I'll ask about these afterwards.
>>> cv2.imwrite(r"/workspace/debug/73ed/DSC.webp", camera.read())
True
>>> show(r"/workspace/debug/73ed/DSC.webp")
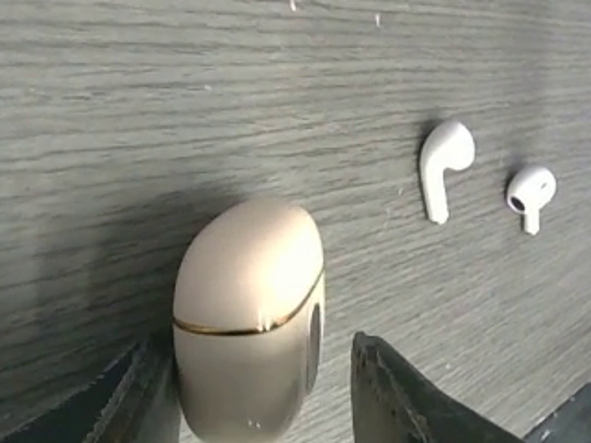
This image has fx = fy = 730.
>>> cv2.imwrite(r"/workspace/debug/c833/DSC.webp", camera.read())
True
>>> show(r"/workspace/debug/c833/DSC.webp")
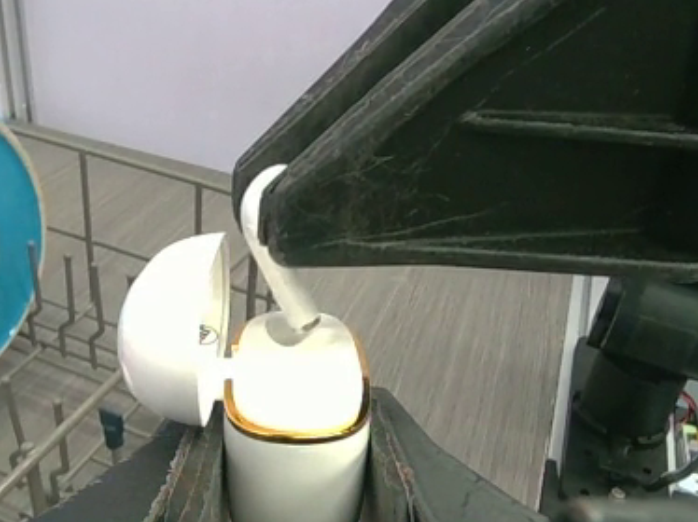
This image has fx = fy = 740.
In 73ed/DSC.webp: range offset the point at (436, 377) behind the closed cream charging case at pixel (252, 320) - 5.0 inches
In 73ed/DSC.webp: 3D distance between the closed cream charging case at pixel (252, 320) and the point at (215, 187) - 1.7 inches
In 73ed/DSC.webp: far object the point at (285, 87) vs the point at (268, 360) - the point at (285, 87)
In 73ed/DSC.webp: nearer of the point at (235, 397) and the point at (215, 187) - the point at (235, 397)
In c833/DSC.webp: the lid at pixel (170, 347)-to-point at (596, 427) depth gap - 16.7 inches
